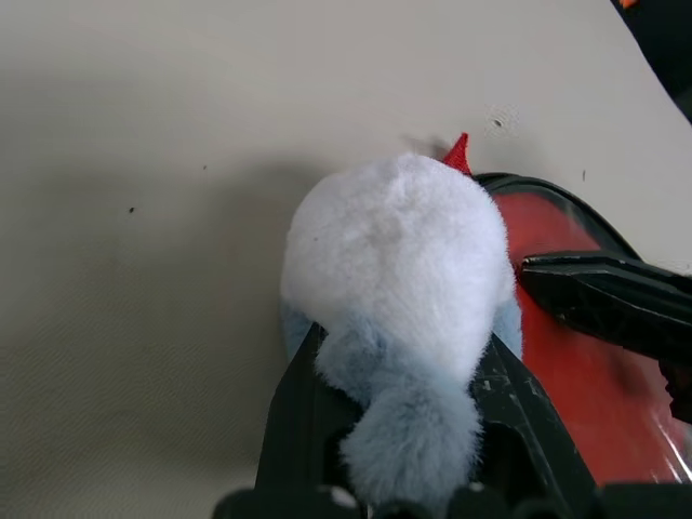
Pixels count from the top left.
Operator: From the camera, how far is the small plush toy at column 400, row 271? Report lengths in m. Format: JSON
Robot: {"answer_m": 0.066}
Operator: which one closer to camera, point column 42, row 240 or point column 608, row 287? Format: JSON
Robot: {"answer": "point column 42, row 240"}
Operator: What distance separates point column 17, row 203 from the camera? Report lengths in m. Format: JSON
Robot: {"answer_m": 0.098}
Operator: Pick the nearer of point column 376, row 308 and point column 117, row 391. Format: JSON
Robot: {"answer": "point column 376, row 308"}
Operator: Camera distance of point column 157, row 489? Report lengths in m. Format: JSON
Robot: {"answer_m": 0.092}
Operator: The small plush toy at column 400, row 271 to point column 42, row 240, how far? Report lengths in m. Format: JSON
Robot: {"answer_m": 0.086}
